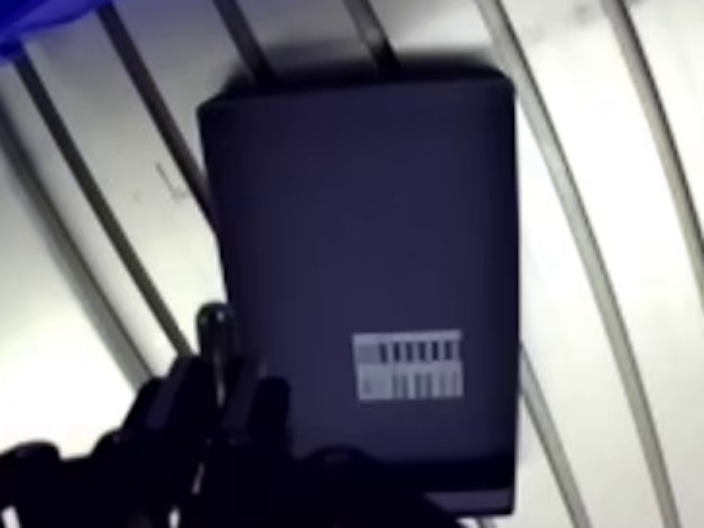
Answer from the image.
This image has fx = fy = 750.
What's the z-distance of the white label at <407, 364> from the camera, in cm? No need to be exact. 35 centimeters
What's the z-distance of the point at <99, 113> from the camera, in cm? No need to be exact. 32 centimeters
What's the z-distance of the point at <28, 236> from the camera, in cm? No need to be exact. 34 centimeters
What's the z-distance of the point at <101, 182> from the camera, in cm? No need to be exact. 33 centimeters
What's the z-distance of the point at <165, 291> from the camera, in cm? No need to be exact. 35 centimeters
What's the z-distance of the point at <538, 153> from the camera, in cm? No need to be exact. 31 centimeters
